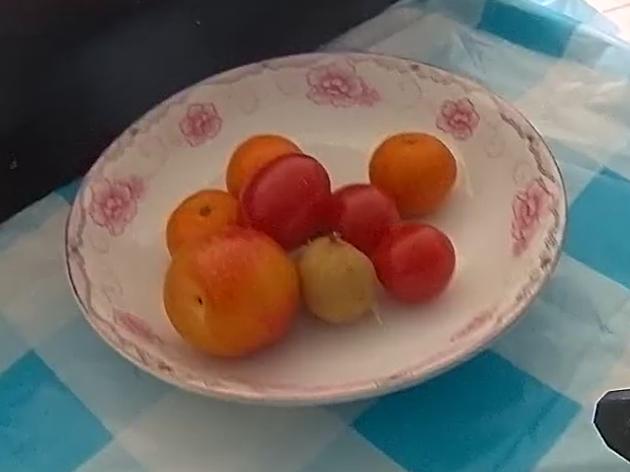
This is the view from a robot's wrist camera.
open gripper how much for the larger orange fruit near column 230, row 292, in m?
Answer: I'd put it at 0.043 m.
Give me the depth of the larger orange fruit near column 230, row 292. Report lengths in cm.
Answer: I'd say 22.9 cm.
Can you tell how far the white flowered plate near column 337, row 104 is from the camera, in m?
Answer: About 0.326 m.
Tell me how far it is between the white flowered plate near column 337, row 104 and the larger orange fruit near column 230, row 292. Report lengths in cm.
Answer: Around 13.3 cm, point to point.
